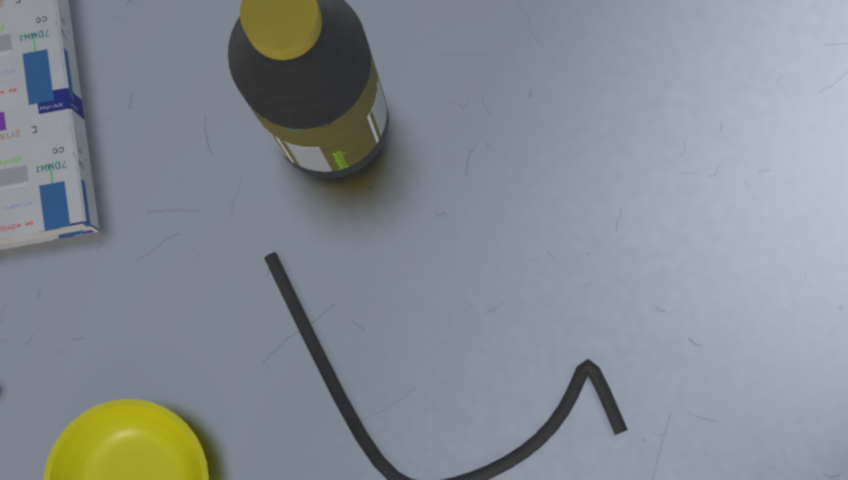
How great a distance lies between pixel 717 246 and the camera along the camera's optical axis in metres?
0.658

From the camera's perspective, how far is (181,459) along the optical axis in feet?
2.127

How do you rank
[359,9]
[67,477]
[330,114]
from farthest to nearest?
[359,9]
[67,477]
[330,114]

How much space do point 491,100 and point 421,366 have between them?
13.6 cm

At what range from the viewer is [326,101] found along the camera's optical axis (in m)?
0.560

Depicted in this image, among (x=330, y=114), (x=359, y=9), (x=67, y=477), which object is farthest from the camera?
(x=359, y=9)

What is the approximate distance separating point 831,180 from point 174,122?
0.324 metres

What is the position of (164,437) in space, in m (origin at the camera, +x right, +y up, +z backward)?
(-0.123, -0.094, -0.650)

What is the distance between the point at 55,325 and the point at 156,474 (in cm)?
9.0

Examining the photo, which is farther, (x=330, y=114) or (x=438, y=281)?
(x=438, y=281)

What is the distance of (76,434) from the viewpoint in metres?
0.643

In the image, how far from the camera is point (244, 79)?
1.838 feet

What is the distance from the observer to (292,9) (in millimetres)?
522

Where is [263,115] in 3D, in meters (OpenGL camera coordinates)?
(-0.068, 0.052, -0.576)

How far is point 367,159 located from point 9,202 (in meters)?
0.174

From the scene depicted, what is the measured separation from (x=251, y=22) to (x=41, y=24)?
0.643ft

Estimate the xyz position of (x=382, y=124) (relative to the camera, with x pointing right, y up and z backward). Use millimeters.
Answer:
(-20, 55, -653)

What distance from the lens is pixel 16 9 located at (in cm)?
67.5

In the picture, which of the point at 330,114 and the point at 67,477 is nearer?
the point at 330,114

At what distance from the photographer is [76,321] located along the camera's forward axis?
66.9cm

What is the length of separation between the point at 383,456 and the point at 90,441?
0.457ft

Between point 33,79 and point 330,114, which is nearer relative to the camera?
point 330,114

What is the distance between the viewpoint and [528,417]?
64.9 centimetres
